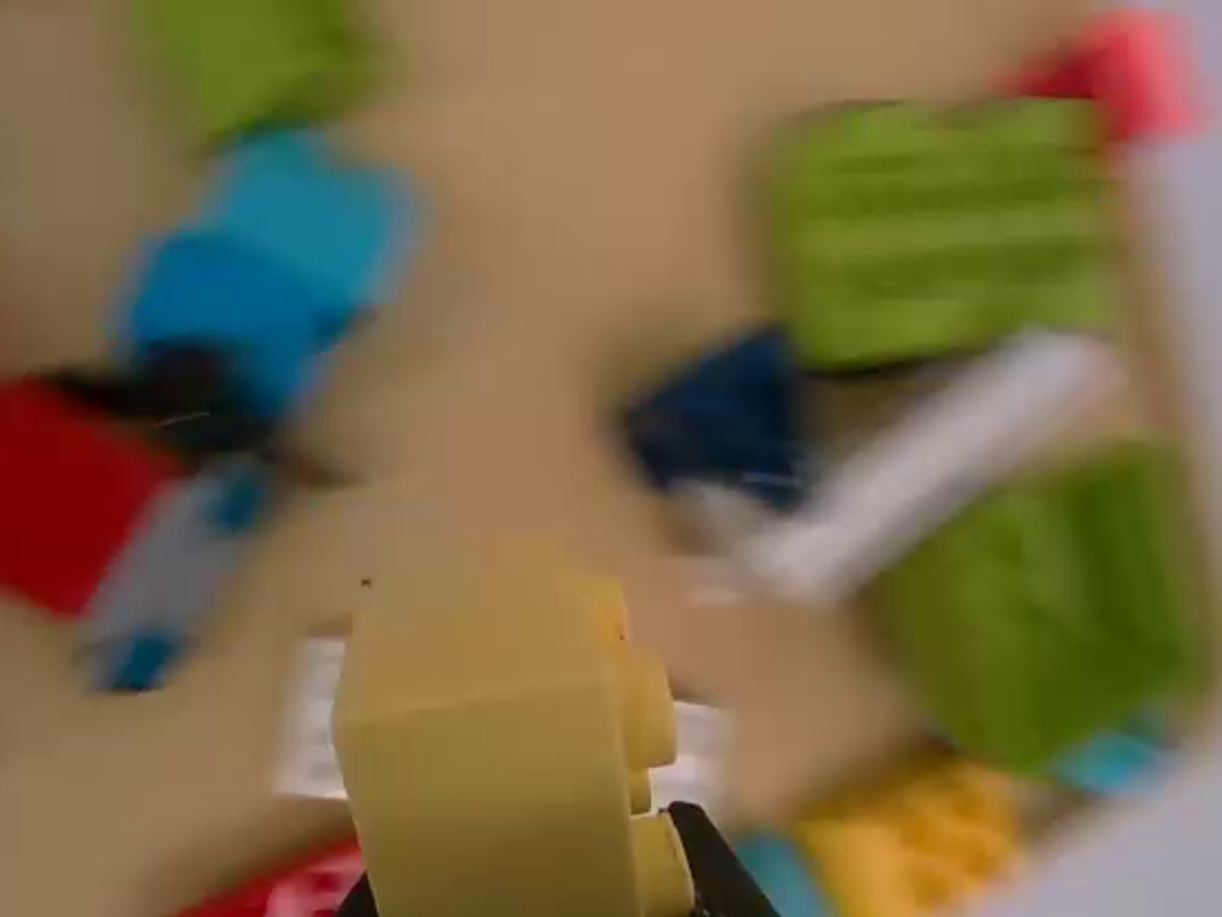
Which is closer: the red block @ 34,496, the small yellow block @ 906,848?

red block

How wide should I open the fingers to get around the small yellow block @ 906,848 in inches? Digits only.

1.4

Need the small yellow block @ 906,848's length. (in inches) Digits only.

2.1

